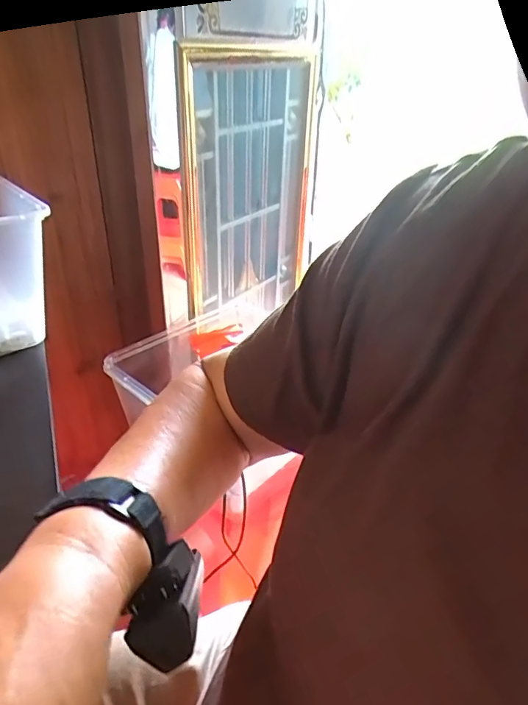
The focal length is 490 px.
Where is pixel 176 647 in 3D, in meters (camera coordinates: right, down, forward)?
(-0.042, 0.142, 0.236)

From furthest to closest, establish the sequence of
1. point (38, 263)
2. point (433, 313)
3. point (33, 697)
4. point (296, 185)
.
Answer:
point (296, 185), point (38, 263), point (433, 313), point (33, 697)

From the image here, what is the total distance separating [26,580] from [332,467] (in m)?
0.14

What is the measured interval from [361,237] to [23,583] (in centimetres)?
22.3

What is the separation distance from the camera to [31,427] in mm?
449

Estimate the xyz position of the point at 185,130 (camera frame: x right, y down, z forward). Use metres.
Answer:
(-0.111, -0.315, 0.692)

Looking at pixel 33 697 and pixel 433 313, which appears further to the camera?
pixel 433 313

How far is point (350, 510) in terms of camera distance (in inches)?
8.56

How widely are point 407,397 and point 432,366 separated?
0.02 meters

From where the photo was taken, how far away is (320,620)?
0.685 ft

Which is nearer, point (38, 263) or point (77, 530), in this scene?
point (77, 530)

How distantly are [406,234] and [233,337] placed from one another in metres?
0.68

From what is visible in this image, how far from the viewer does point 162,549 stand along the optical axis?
0.26 m

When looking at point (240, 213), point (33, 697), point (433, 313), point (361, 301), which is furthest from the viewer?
point (240, 213)

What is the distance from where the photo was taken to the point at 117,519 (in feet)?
0.80

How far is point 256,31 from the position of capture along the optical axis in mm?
778

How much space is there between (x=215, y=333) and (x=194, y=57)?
42.5cm

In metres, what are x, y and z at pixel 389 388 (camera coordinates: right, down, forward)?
(0.058, 0.016, 0.225)

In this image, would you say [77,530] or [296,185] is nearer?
[77,530]

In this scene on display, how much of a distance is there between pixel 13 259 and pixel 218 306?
1.522 ft

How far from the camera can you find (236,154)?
0.84 metres

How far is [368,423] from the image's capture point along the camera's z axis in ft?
0.76

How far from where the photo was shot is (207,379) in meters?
0.37
